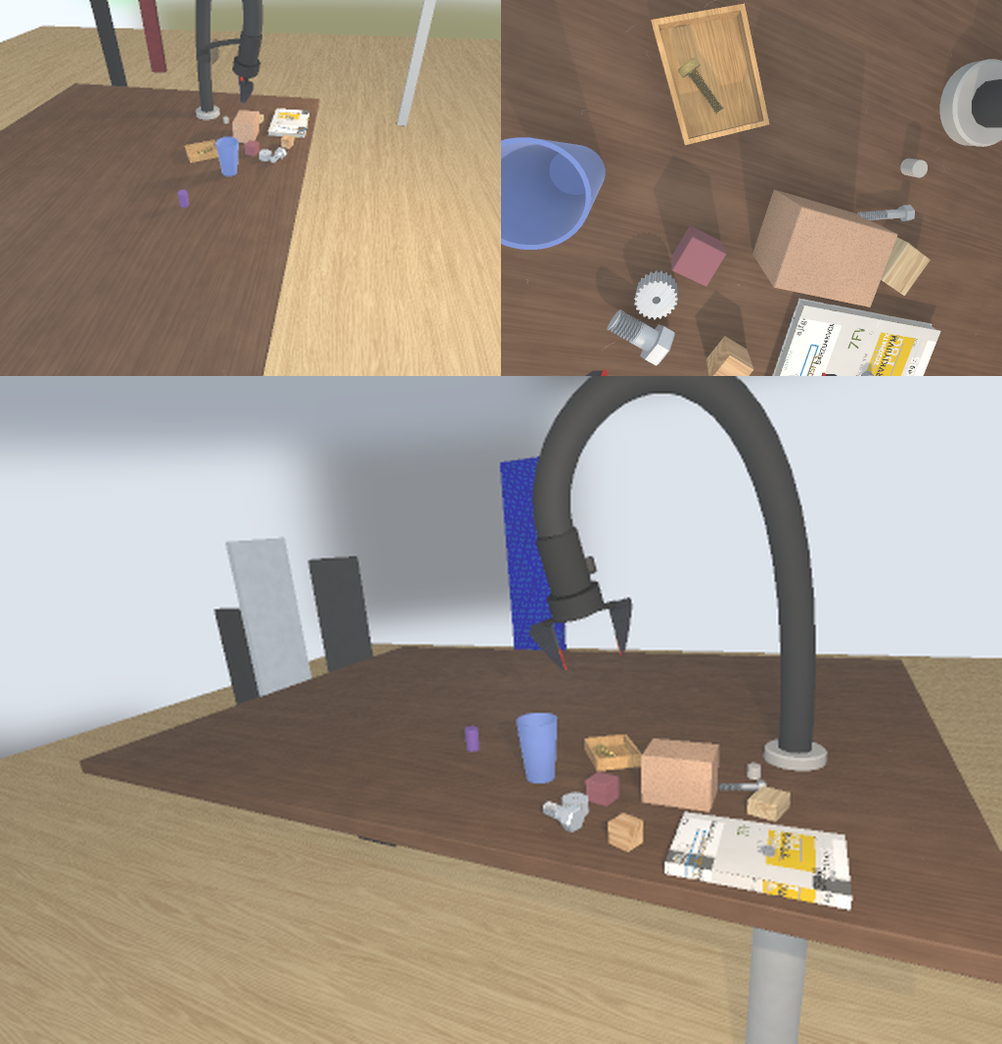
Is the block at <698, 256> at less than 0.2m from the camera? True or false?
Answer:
False
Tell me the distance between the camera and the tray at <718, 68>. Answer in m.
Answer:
0.298m
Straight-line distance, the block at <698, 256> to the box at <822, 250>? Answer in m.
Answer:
0.106m
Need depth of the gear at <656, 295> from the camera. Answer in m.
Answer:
0.303m
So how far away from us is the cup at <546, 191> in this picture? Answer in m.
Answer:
0.266m
